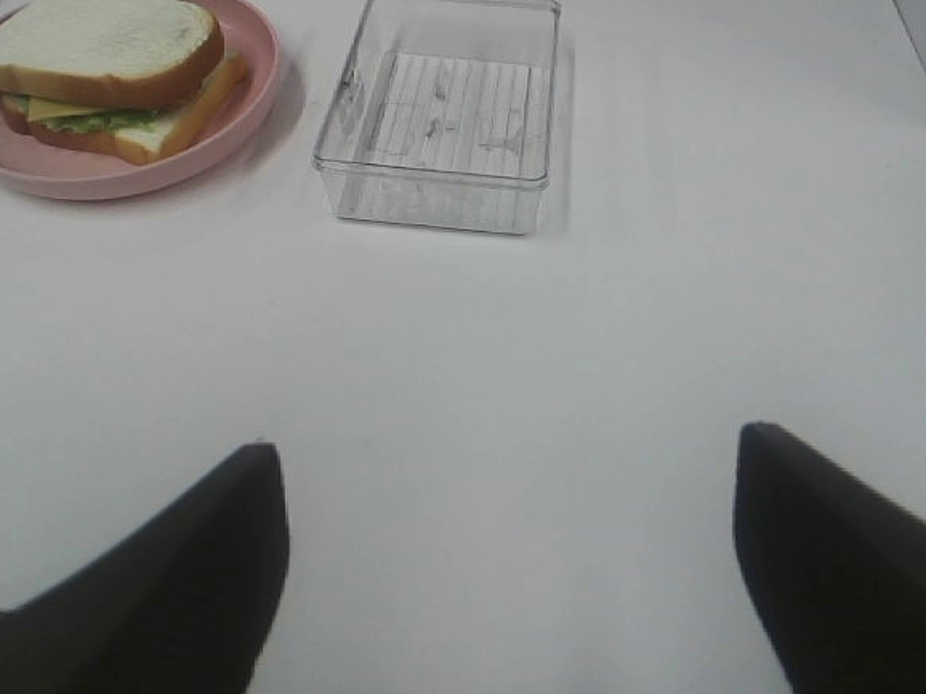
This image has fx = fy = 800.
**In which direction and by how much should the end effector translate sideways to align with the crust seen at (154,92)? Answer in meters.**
Left by 0.193 meters

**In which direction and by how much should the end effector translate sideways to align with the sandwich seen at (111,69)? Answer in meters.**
Left by 0.215 meters

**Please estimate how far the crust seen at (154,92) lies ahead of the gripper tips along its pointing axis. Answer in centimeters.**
About 38.3 centimeters

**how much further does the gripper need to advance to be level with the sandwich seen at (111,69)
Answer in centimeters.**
About 38.1 centimeters

